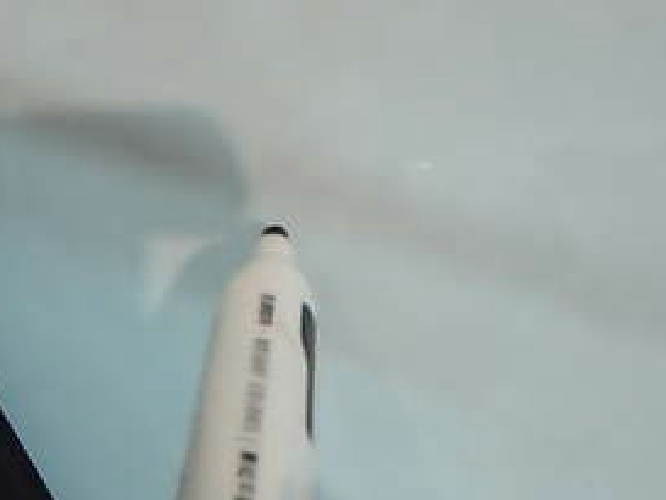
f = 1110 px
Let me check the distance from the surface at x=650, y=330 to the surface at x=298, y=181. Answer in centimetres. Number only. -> 6.6
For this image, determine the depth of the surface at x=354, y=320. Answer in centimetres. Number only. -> 19.9
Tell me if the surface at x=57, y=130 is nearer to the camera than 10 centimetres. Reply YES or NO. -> NO
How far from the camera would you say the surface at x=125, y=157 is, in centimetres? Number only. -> 22.3
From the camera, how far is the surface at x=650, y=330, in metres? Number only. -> 0.162
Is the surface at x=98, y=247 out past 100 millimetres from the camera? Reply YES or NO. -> YES
